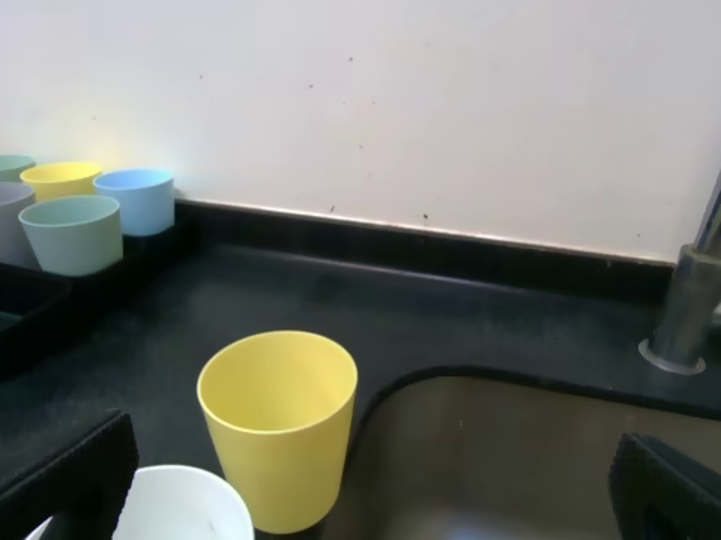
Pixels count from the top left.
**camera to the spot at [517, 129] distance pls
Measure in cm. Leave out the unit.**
44.1

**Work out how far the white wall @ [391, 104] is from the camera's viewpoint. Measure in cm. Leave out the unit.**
46.2

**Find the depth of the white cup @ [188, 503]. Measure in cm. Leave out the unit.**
23.4

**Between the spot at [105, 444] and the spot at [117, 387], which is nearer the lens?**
spot at [105, 444]

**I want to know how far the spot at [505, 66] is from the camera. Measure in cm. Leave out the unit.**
42.4

